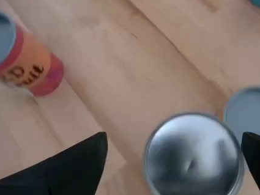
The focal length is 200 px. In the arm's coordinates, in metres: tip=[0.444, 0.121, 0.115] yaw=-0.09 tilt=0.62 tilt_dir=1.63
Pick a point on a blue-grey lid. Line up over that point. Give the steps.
Blue-grey lid: at (259, 114)
Going straight down, the gripper lands at: (180, 148)
Error right in the picture ~ 0.074 m
Error up in the picture ~ 0.029 m
Picture right, in the arm's axes = (cos(yaw), sin(yaw)) = (cos(-0.09), sin(-0.09)) = (0.996, -0.090)
Picture up, in the arm's axes = (-sin(yaw), cos(yaw)) = (0.090, 0.996)
Move = error right * picture right + error up * picture up = 0.074 * (0.996, -0.090) + 0.029 * (0.090, 0.996) = (0.076, 0.022) m
Target = tip + move = (0.444, 0.121) + (0.076, 0.022) = (0.520, 0.143) m
Distance to move = sqrt(0.076**2 + 0.022**2) = 0.079 m
Lined up to begin with (within 0.02 m)? 0.079 >= 0.02, so no
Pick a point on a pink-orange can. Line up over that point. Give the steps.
Pink-orange can: at (1, 52)
Going straight down, the gripper lands at: (180, 148)
Error right in the picture ~ -0.161 m
Error up in the picture ~ 0.084 m
Picture right, in the arm's axes = (cos(yaw), sin(yaw)) = (cos(-0.09), sin(-0.09)) = (0.996, -0.090)
Picture up, in the arm's axes = (-sin(yaw), cos(yaw)) = (0.090, 0.996)
Move = error right * picture right + error up * picture up = -0.161 * (0.996, -0.090) + 0.084 * (0.090, 0.996) = (-0.153, 0.098) m
Target = tip + move = (0.444, 0.121) + (-0.153, 0.098) = (0.291, 0.219) m
Distance to move = sqrt((-0.153)**2 + 0.098**2) = 0.182 m
Lined up to begin with (within 0.02 m)? 0.182 >= 0.02, so no
